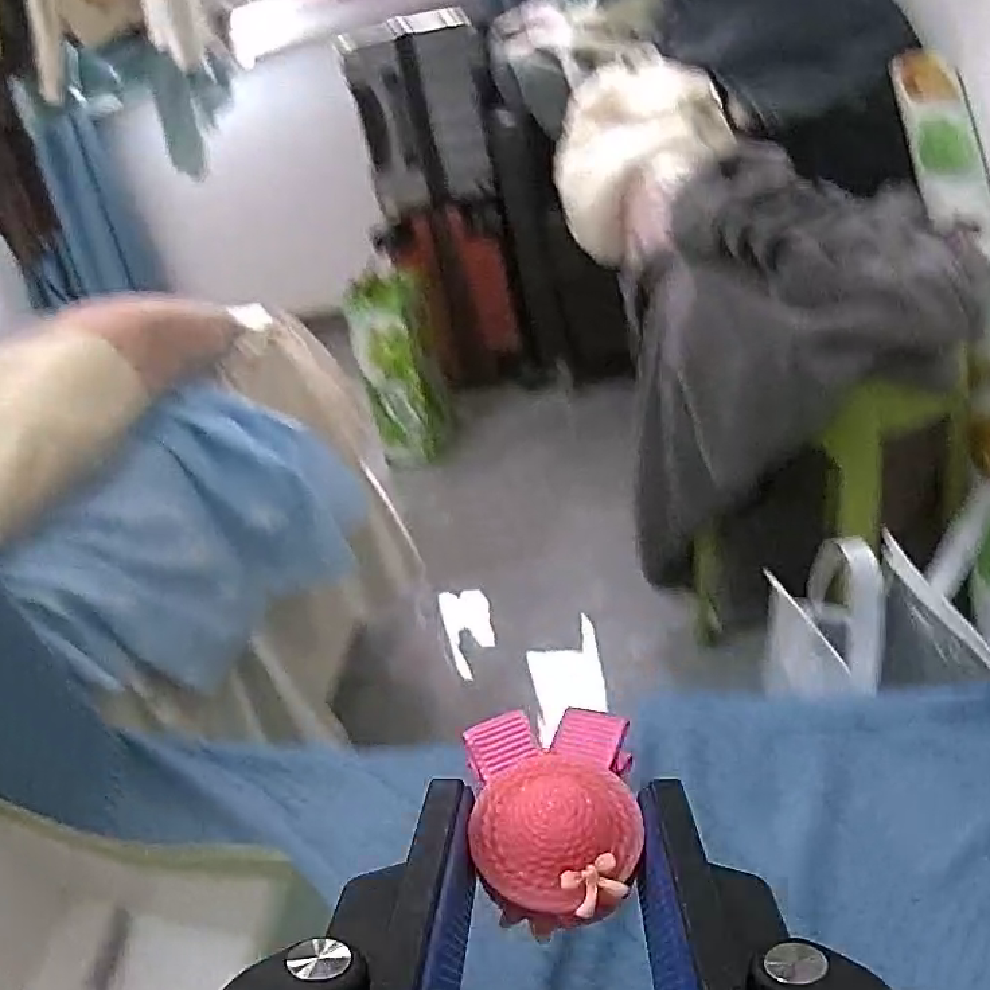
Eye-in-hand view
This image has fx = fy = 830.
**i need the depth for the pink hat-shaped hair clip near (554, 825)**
That's 109 millimetres.

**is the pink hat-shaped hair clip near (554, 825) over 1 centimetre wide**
Yes

